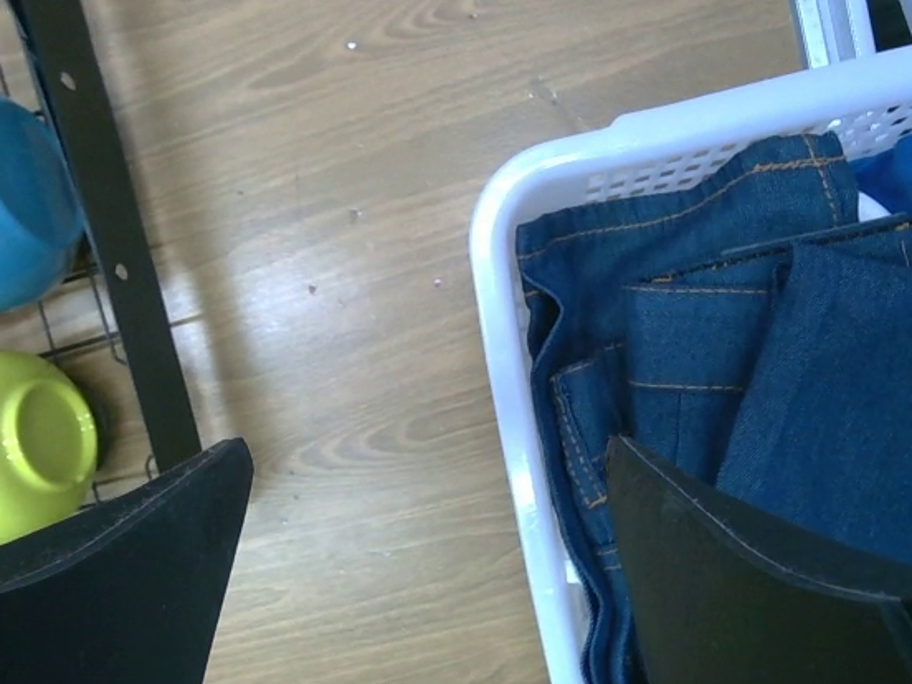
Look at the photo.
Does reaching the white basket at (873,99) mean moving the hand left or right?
The answer is right.
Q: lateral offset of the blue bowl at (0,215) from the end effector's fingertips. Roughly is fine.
Close to 19 cm to the left.
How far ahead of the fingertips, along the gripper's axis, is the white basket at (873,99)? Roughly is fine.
Estimated 14 cm.
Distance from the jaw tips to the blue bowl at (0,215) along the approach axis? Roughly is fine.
That'd be 16 cm.
